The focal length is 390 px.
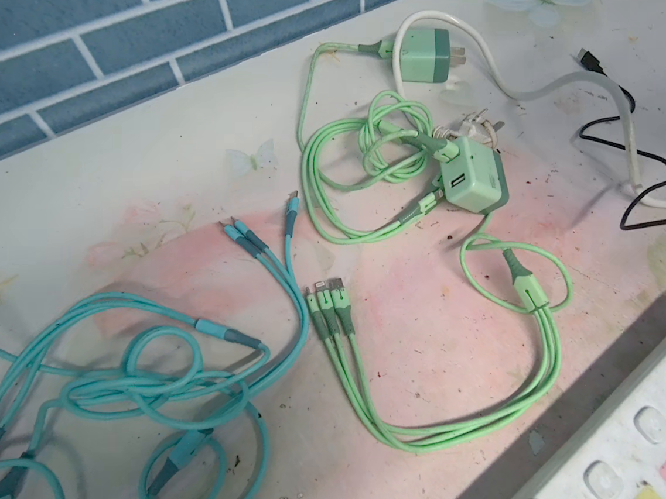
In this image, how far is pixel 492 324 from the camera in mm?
250

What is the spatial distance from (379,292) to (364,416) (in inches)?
3.17

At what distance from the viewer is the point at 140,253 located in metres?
0.311

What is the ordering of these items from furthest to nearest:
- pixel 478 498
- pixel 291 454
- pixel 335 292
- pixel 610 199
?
pixel 610 199
pixel 335 292
pixel 291 454
pixel 478 498

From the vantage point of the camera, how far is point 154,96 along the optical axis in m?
0.427

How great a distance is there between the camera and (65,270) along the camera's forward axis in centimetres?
30.9

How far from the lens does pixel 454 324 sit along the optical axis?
253 millimetres

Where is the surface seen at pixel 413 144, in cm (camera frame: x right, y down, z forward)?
(6.7, -7.8, 32.6)

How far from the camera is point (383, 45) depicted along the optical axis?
15.33 inches

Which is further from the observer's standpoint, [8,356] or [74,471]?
[8,356]

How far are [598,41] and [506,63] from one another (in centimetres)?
10.8

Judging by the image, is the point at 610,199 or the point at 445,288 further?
the point at 610,199

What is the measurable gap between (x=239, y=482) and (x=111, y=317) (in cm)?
13.9

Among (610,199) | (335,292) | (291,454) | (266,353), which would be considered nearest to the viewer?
(291,454)

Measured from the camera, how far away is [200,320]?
261mm

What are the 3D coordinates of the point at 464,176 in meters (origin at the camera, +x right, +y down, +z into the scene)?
(0.091, -0.045, 0.265)

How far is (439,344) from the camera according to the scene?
248mm

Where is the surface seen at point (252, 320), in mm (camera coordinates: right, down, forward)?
(-52, 47, 272)

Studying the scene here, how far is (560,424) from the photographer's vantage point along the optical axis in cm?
21.2

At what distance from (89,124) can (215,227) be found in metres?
0.192

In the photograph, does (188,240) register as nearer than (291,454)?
No

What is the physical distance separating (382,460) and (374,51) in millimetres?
343

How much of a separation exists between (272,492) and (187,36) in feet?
1.261
